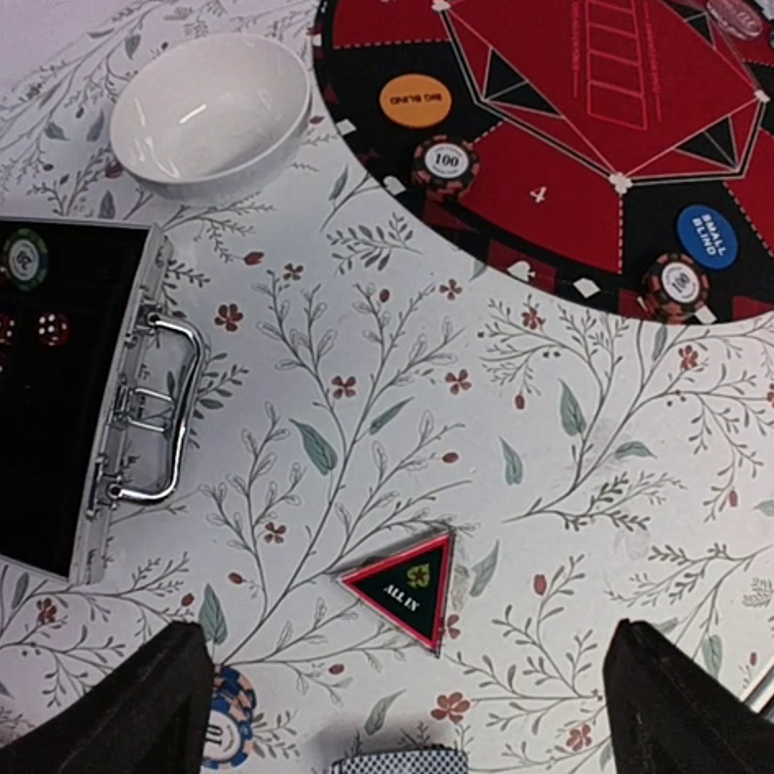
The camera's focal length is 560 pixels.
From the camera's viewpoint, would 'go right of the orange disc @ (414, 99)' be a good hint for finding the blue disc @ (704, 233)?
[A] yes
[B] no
[A] yes
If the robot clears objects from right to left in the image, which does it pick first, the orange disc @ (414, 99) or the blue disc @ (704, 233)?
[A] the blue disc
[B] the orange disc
[A] the blue disc
